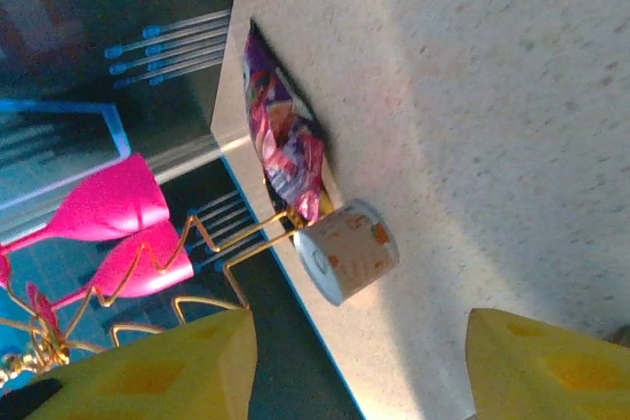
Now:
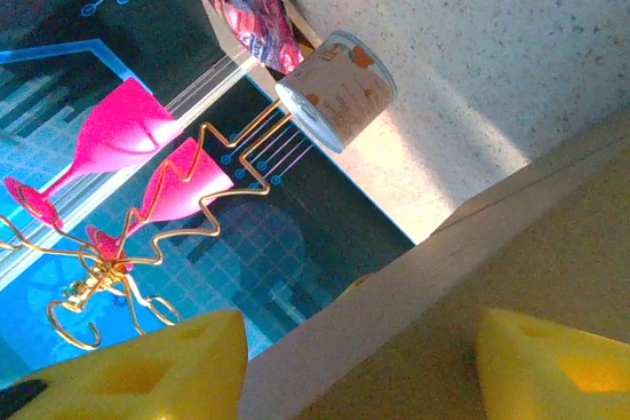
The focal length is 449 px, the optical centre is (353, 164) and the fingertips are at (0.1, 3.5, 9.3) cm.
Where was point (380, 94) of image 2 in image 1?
[385, 267]
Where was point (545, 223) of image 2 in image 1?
out of view
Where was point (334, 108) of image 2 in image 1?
[348, 272]
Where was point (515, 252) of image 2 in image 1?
out of view
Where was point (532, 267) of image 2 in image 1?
out of view
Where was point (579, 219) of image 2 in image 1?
out of view
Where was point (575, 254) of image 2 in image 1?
out of view
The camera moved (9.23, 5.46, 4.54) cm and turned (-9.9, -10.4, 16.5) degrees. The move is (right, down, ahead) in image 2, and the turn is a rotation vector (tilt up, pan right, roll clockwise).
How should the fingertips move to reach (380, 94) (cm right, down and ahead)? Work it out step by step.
Match in image 1: (385, 267)
Lens distortion: small
With the camera's turn undone = (385, 267) rotated by (9.9, 10.4, -16.5) degrees = (484, 165)
Parallax in x = 484 - 380 = 104 px
Pixels from centre = 484 - 353 = 131 px
Depth = (focal length * move right - pixels from centre * move ahead) / parallax = (449 * 9.23 - 131 * 4.54) / 104 = (4144.27 - 594.74) / 104 = 3549.53 / 104 = 34.1 cm
Right of the camera = (x - centre x) * depth / focal length = (380 - 353) * 34.1 / 449 = 2.1 cm
Down from the camera = (y - centre y) * depth / focal length = (94 - 164) * 34.1 / 449 = -5.3 cm
From the fingertips = (right, down, depth) - fingertips = (2.1, -5.3, 34.1) - (0.1, 3.5, 9.3) = (2.0, -8.8, 24.8) cm
Between the fingers? no
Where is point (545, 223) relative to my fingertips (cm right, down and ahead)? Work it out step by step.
Match in image 1: out of view, so can't triangulate
Depth ~ 12.1 cm
Right of the camera = (x - centre x) * depth / focal length = (545 - 353) * 12.1 / 449 = 5.2 cm
Down from the camera = (y - centre y) * depth / focal length = (223 - 164) * 12.1 / 449 = 1.6 cm
From the fingertips = (right, down, depth) - fingertips = (5.2, 1.6, 12.1) - (0.1, 3.5, 9.3) = (5.1, -1.9, 2.8) cm
Between the fingers? no
